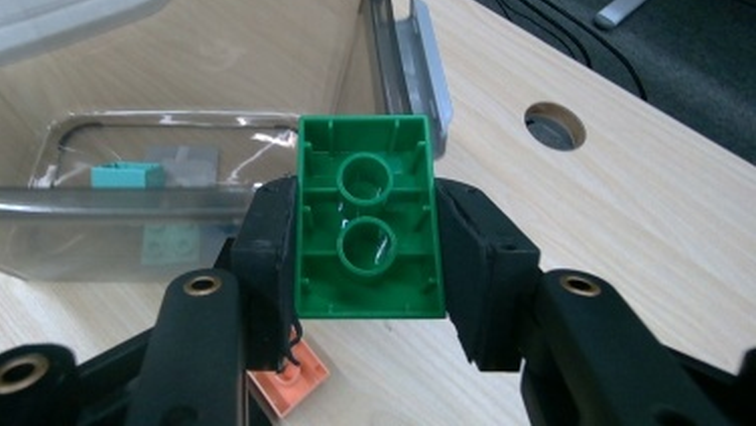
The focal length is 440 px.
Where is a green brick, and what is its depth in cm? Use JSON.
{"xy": [367, 217], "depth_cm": 9.6}
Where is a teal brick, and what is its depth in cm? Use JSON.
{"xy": [128, 176], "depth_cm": 25.8}
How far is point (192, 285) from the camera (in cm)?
6.9
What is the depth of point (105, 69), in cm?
29.6
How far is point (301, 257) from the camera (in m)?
0.089
